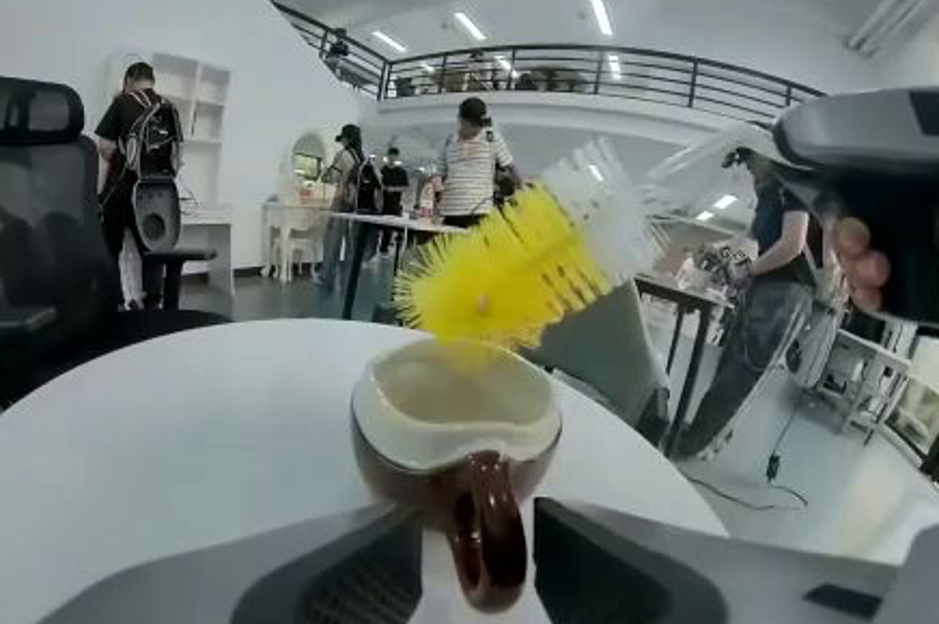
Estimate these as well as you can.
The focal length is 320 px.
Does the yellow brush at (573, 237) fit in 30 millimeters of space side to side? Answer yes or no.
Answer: No
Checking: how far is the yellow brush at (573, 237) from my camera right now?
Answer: Around 128 millimeters.
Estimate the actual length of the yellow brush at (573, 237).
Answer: I'd guess 112 millimeters.
